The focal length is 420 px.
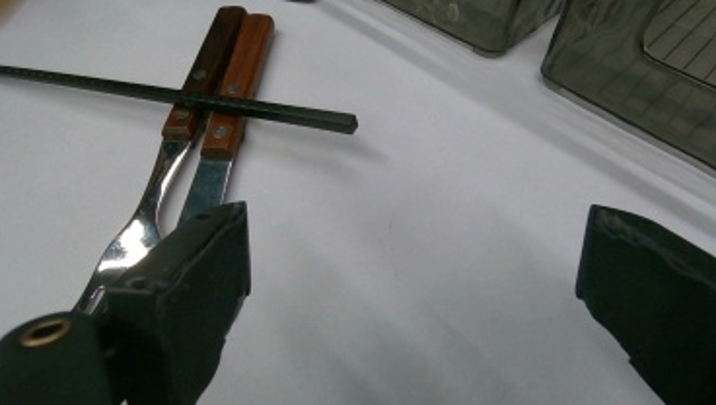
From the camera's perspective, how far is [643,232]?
0.07 m

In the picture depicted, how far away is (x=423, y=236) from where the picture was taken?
152 mm

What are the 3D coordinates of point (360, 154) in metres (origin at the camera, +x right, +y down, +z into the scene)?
(0.001, -0.020, 0.176)

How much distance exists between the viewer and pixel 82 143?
0.18 meters

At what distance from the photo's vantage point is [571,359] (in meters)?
0.12

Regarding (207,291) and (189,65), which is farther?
(189,65)

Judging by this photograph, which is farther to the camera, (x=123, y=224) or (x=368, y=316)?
(x=123, y=224)

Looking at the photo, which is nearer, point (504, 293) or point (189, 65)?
point (504, 293)

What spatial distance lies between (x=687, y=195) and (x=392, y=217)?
11.6 centimetres

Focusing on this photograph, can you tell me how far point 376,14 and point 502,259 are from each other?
163 mm

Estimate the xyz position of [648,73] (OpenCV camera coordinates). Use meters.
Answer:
(0.115, -0.051, 0.161)

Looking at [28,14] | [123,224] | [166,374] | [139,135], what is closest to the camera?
[166,374]

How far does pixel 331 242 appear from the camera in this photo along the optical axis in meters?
0.15

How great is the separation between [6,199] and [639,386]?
9.03 inches

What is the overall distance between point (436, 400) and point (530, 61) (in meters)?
0.17

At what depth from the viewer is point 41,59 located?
0.22 meters

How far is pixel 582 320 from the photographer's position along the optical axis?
13.1cm

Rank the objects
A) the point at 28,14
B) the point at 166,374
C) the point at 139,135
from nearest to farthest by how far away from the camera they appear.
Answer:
the point at 166,374 → the point at 139,135 → the point at 28,14

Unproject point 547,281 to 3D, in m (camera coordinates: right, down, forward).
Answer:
(0.063, 0.026, 0.140)

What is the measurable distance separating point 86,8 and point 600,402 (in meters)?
0.32

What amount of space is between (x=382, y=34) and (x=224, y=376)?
183 mm

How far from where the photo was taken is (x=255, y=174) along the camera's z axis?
17.2 centimetres

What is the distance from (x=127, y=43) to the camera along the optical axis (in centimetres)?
23.0
